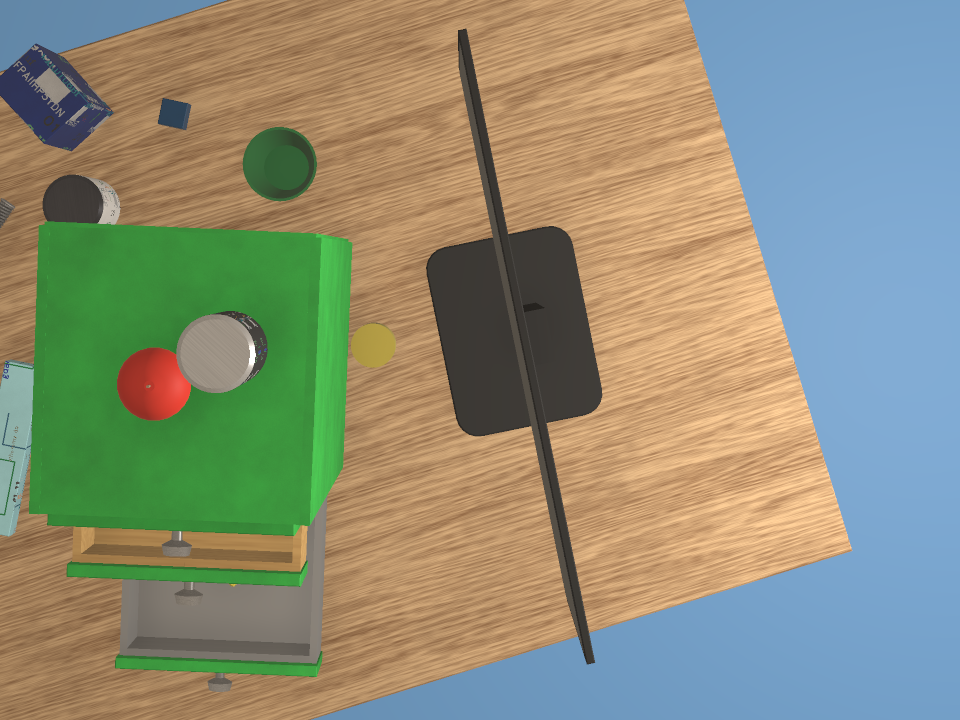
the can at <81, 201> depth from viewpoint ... 2.30 m.
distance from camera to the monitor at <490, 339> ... 2.42 m.
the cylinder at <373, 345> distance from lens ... 2.39 m.
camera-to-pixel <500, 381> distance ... 2.42 m.
